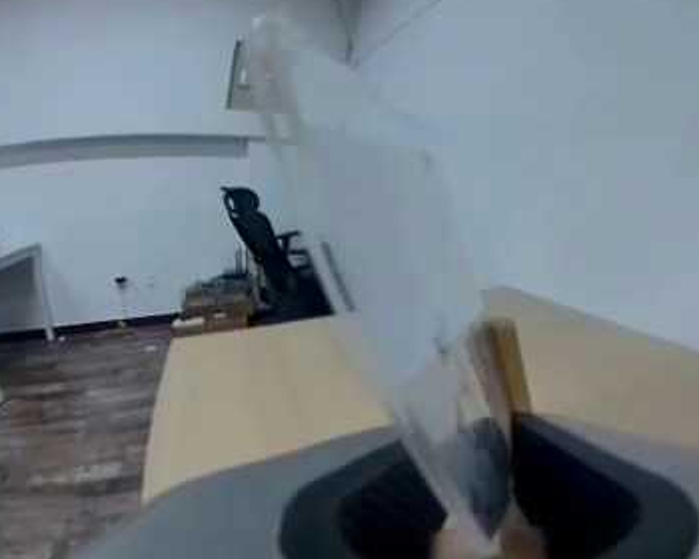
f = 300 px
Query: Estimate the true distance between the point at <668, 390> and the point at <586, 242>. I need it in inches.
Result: Just about 19.6 inches.
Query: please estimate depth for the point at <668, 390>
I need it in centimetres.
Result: It's about 30.6 centimetres away.
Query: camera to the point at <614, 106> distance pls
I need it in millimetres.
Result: Around 522 millimetres.
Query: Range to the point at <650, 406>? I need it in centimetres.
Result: 29.1 centimetres.
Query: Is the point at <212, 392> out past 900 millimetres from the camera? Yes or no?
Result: no
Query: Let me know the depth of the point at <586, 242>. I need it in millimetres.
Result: Somewhere near 666 millimetres.
